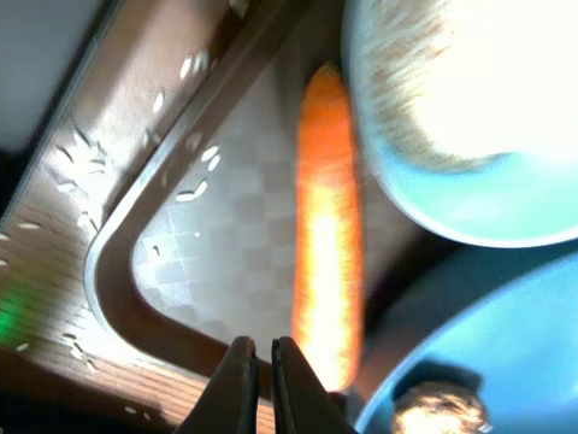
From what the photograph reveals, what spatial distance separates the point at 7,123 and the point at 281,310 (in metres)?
0.13

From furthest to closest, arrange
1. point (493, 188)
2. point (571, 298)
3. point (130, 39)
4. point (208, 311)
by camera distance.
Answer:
point (571, 298), point (208, 311), point (493, 188), point (130, 39)

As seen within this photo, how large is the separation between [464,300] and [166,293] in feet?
0.39

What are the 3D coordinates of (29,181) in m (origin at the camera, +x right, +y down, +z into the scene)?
(-0.092, -0.013, 0.132)

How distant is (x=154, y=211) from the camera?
14.6 centimetres

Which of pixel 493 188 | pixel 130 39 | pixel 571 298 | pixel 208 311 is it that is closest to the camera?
pixel 130 39

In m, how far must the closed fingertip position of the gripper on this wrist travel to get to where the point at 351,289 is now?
0.06

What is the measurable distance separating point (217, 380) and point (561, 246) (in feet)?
0.41

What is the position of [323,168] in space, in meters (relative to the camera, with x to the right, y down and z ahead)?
(0.011, -0.016, 0.132)

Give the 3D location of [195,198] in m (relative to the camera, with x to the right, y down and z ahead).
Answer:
(-0.036, -0.007, 0.147)

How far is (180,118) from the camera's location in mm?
131

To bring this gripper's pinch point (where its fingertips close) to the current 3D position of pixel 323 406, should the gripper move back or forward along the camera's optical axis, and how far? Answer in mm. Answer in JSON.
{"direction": "back", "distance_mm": 34}

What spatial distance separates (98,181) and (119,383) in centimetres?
11.3

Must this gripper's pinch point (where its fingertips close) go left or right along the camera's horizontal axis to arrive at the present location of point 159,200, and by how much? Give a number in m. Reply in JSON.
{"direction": "left", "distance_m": 0.042}

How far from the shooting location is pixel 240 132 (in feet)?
0.45

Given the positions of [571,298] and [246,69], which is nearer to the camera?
[246,69]

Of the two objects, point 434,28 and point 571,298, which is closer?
point 434,28

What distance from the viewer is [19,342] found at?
0.17 meters

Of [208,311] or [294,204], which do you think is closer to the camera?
[294,204]

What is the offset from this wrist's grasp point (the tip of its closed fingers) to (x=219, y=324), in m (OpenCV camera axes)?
(-0.026, 0.017, 0.087)

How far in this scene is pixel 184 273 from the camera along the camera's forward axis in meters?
0.16

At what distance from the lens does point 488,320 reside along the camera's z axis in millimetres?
211

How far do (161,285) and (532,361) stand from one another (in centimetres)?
21.7

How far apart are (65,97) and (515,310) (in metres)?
0.23

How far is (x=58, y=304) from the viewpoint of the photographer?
6.35 inches

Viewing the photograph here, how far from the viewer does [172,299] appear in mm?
170

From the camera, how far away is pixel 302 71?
5.13 inches
